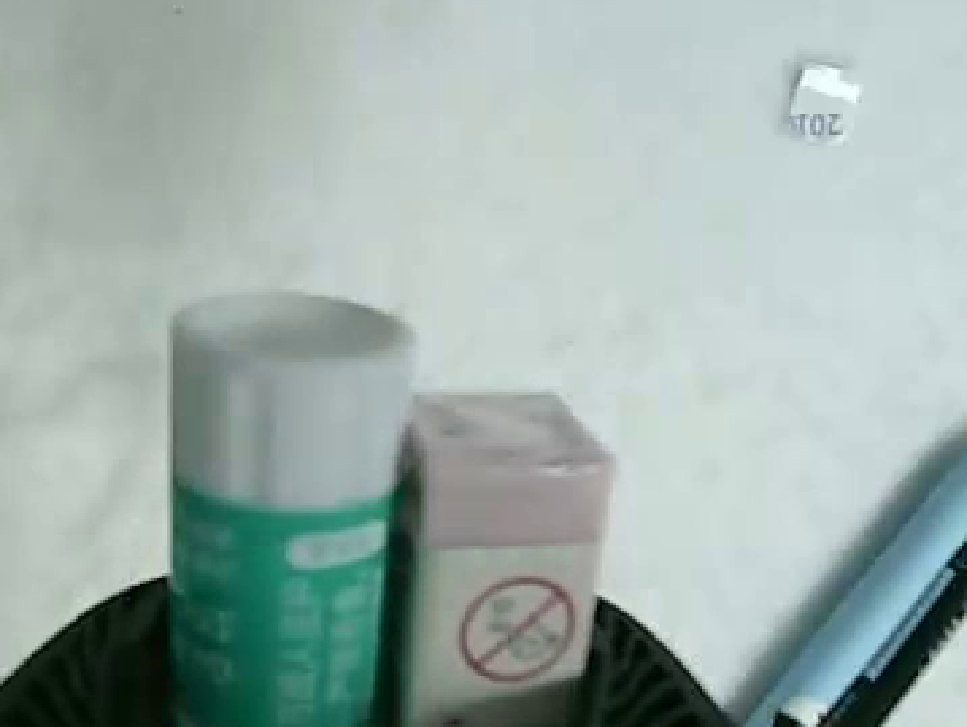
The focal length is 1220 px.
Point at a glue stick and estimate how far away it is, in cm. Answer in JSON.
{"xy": [287, 379], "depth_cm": 10.5}
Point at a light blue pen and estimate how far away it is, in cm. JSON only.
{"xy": [892, 582], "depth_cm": 24.6}
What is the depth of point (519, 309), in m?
0.244
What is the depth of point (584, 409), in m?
0.248
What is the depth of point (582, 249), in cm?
24.3
